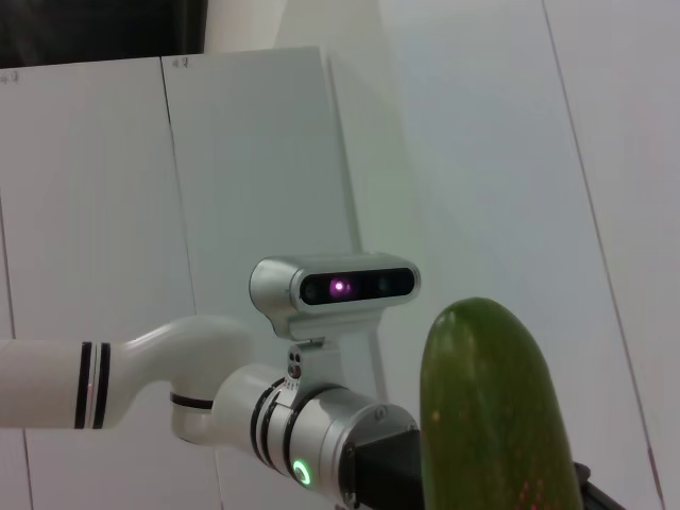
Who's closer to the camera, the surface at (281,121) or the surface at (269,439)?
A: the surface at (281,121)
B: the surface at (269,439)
B
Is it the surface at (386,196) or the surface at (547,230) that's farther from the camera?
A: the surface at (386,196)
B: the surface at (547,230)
A
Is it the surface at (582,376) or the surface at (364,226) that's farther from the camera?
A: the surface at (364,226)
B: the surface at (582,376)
A
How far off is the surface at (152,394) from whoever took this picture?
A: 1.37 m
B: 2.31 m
A
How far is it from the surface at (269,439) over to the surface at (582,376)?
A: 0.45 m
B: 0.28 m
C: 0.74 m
A
